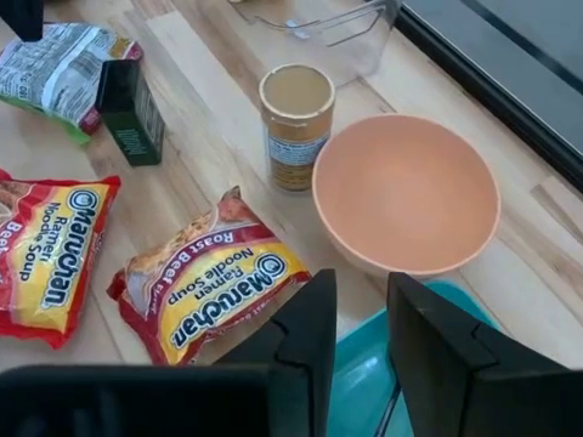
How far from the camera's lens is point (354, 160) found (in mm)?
354

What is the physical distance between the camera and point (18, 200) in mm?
336

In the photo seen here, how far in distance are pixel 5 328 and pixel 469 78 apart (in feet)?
1.652

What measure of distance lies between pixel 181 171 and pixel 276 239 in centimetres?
14.1

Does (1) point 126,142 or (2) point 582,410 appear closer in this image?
(2) point 582,410

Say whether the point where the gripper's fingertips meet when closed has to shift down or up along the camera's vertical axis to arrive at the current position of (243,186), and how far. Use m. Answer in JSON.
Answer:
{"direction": "up", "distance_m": 0.050}

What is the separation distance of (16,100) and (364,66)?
368 mm

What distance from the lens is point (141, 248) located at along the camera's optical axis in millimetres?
362

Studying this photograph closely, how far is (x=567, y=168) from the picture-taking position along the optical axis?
0.391 meters

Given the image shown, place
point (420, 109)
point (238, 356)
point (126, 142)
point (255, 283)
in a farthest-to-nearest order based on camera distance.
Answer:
point (420, 109) > point (126, 142) > point (255, 283) > point (238, 356)

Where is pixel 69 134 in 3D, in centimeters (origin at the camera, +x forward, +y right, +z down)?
(40.9, -21.7, -8.3)

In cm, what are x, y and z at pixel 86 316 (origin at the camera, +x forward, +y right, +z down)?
(33.3, -16.4, 7.9)

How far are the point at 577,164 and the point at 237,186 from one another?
34.9 cm

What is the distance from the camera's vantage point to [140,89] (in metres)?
0.355

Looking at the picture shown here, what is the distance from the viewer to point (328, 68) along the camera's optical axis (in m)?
0.472

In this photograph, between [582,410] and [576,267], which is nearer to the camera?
[582,410]

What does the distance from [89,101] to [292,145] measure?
0.766 ft

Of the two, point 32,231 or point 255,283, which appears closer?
point 255,283

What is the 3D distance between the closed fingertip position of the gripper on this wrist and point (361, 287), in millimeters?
242

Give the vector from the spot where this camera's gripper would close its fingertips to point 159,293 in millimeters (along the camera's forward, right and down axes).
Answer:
(180, -113, 34)

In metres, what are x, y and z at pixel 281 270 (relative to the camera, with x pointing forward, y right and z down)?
(0.298, -0.007, 0.039)

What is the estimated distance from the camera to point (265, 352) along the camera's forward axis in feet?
0.206

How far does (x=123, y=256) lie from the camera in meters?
0.358

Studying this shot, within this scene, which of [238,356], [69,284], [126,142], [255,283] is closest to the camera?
[238,356]

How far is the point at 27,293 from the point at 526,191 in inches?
17.79

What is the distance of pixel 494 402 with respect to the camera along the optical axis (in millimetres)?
50

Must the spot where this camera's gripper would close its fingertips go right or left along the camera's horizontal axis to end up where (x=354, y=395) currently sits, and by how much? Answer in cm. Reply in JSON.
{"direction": "right", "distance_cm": 2.7}
